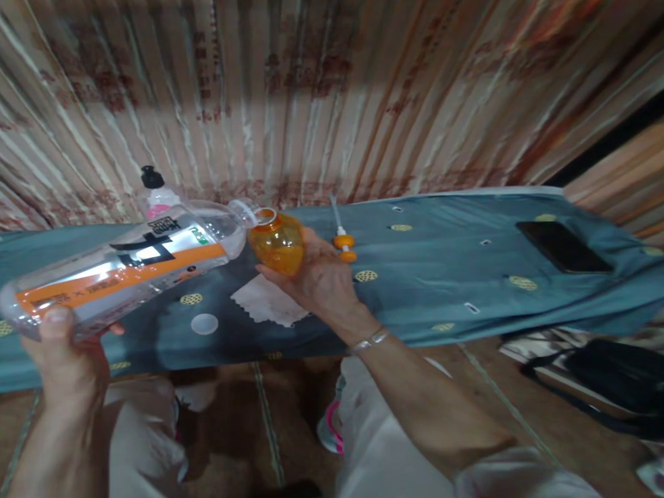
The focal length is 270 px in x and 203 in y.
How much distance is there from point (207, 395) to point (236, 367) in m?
0.117

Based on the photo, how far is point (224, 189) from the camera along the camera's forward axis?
3.371 feet

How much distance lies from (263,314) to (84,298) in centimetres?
27.9

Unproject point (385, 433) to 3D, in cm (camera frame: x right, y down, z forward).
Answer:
(5.5, 26.9, 32.6)

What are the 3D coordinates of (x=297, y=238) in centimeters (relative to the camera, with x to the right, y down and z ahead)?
(-4.1, -1.7, 32.2)

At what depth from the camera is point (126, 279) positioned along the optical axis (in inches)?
6.94

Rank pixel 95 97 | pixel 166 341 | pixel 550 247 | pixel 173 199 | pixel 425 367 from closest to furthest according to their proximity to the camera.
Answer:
pixel 425 367
pixel 166 341
pixel 173 199
pixel 95 97
pixel 550 247

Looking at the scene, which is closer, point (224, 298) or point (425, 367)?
point (425, 367)

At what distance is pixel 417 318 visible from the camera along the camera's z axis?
1.587ft

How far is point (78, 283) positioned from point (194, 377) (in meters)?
0.692

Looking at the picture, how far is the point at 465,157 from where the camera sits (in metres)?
1.207

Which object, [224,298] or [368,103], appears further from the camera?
[368,103]

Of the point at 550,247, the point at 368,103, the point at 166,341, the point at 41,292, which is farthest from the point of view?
the point at 550,247

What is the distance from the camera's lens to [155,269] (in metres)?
0.188

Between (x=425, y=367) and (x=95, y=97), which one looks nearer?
(x=425, y=367)

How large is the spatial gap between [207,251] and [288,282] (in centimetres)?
13.4

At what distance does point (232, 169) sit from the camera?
3.194 ft

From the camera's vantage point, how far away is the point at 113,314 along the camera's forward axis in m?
0.181

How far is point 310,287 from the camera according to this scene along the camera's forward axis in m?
0.306

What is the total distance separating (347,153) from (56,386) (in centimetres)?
105.2

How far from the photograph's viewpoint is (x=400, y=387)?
299 millimetres

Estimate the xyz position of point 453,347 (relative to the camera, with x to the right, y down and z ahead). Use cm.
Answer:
(33.6, 38.9, 96.2)

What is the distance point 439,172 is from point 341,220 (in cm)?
74.9
